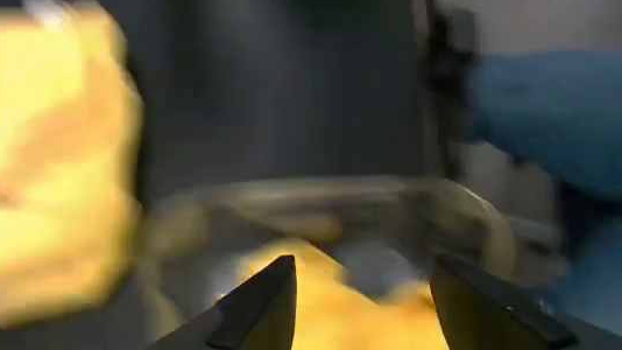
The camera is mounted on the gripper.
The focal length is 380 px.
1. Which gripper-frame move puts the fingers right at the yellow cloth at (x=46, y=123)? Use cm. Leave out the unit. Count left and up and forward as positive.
[19.6, 2.5, 15.4]
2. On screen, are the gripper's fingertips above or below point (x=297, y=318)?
above
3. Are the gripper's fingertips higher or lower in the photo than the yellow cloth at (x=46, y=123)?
lower
